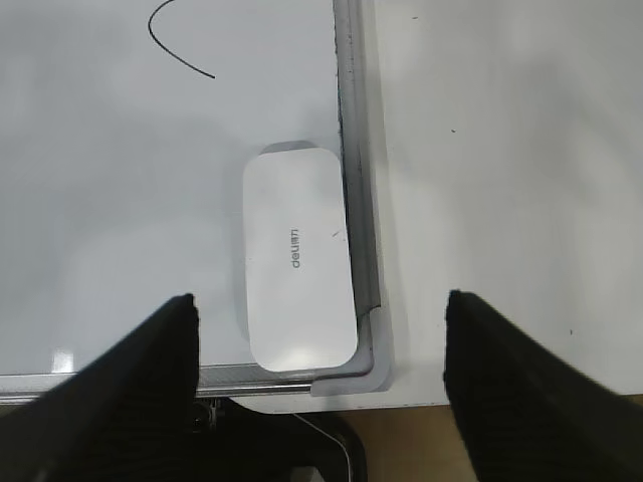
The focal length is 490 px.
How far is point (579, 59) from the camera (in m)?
0.34
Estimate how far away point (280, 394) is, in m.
0.28
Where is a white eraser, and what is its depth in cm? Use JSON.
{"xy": [302, 321], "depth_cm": 27.0}
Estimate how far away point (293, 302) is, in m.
0.27
